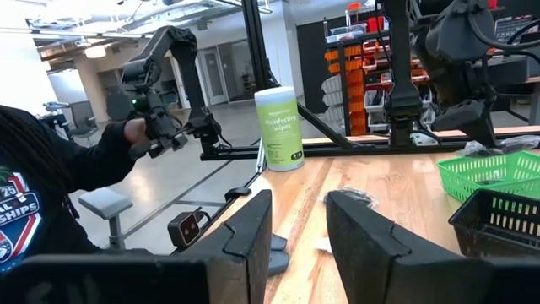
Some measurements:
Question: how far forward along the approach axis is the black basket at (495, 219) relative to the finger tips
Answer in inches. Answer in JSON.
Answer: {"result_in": 9.0}

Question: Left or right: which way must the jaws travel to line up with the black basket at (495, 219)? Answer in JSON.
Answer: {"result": "right"}

